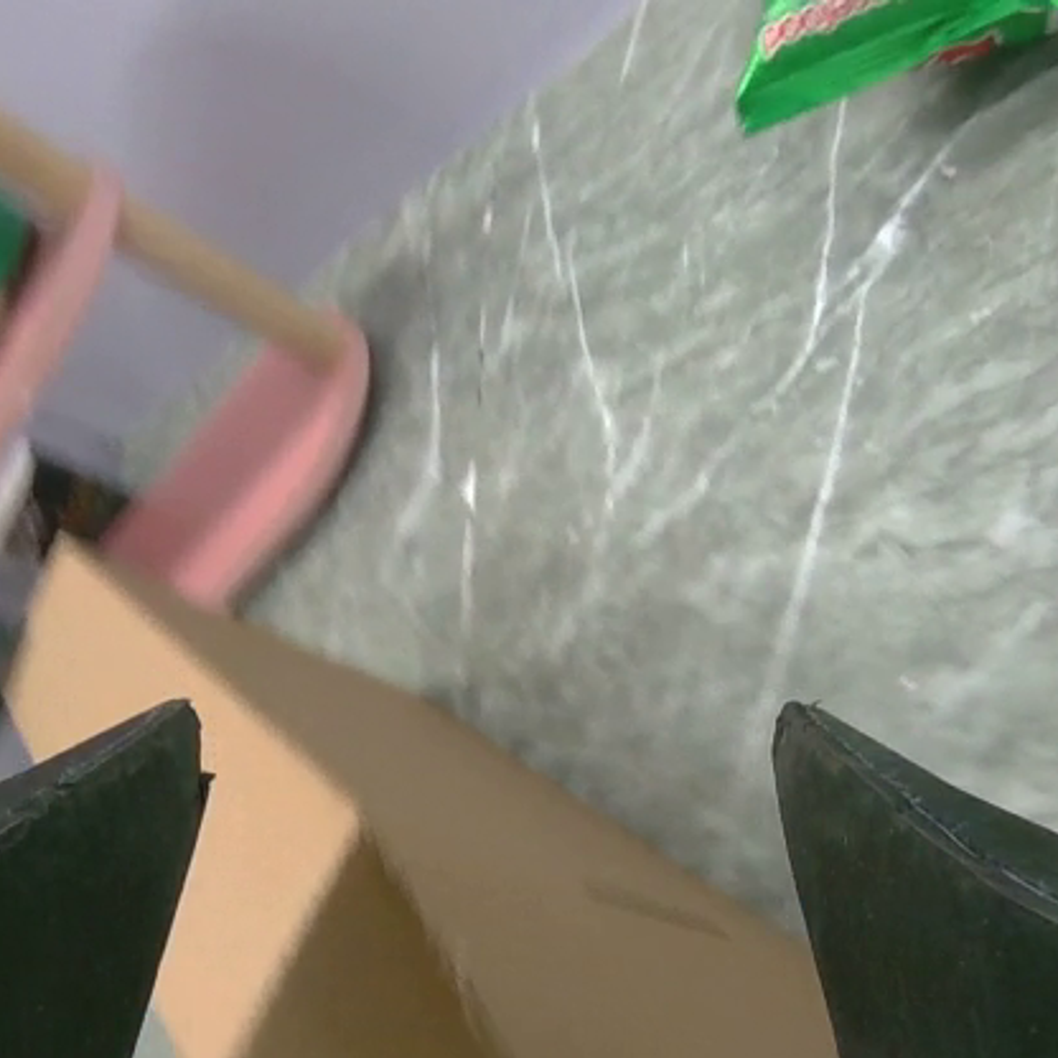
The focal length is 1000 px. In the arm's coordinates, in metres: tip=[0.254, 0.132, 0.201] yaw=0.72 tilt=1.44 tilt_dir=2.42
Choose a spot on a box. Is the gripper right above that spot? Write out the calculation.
Box: at (339, 1018)
Spot straight below the gripper: (1009, 922)
Gap right in the picture: about -0.068 m
Gap up in the picture: about -0.034 m
Picture right, in the arm's axes = (cos(yaw), sin(yaw)) = (cos(0.72), sin(0.72)) = (0.752, 0.659)
Picture up, in the arm's axes = (-sin(yaw), cos(yaw)) = (-0.659, 0.752)
Move = gap right * picture right + gap up * picture up = -0.068 * (0.752, 0.659) + (-0.034) * (-0.659, 0.752) = (-0.029, -0.070) m
Target = tip + move = (0.254, 0.132) + (-0.029, -0.070) = (0.225, 0.062) m
Length of the move = sqrt((-0.029)^2 + (-0.070)^2) = 0.076 m
Lined up (within 0.02 m)? 0.076 >= 0.02, so no
